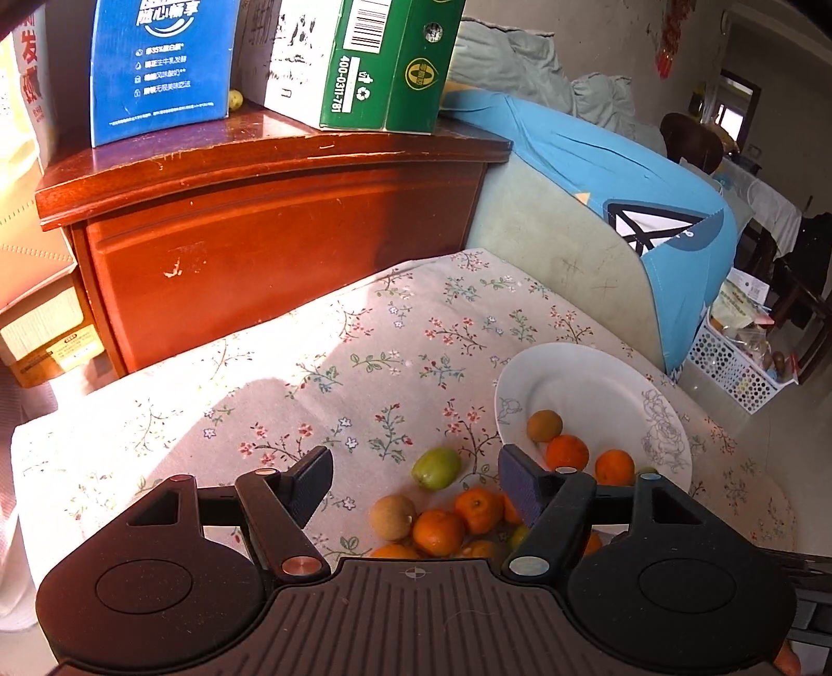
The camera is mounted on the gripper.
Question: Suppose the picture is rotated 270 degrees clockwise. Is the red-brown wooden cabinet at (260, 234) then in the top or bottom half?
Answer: bottom

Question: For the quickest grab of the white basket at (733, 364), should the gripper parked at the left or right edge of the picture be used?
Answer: right

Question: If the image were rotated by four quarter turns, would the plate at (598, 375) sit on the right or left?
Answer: right

